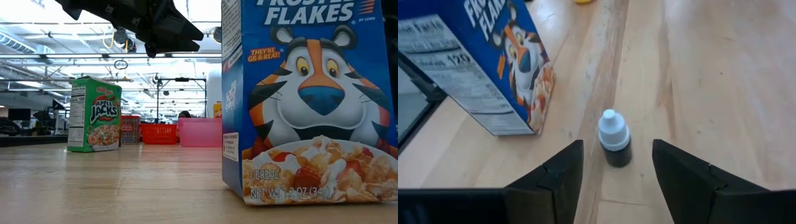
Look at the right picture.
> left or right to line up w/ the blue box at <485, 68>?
Left.
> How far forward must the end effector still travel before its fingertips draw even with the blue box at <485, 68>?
1 centimeter.
